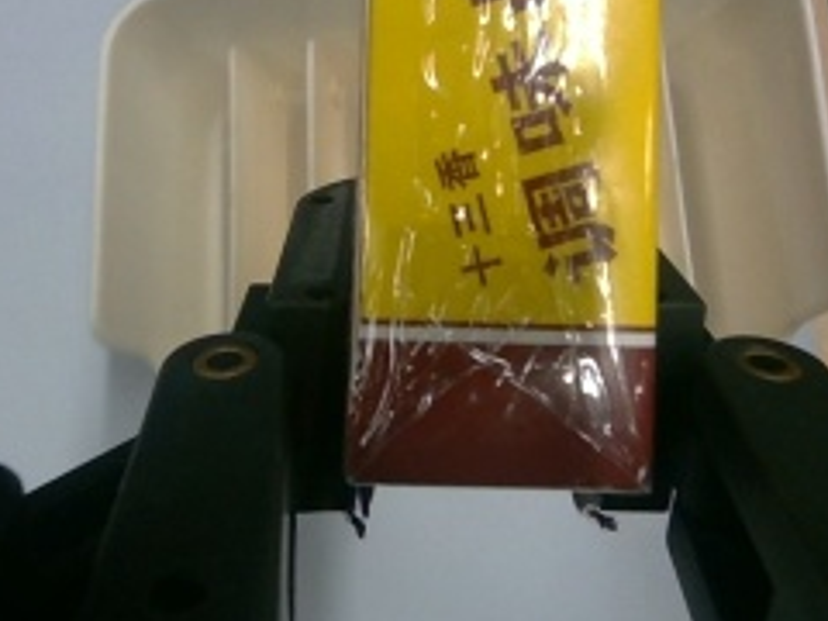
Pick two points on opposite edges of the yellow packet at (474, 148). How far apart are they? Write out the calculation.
Real size ≈ 2.9 cm
Edges: (364, 147), (657, 150)
Apparent size = √((657 - 364)² + (150 - 147)²) = 293 px
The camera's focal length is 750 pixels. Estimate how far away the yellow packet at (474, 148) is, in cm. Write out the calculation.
Distance from the camera = focal length × real size / apparent size = 750 × 2.9 / 293 = 7.4 cm
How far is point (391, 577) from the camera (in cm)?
29.8
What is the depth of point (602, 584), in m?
0.287
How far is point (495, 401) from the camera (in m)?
0.074
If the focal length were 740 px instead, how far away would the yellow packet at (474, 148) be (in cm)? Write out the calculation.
Distance from the camera = focal length × real size / apparent size = 740 × 2.9 / 293 = 7.3 cm
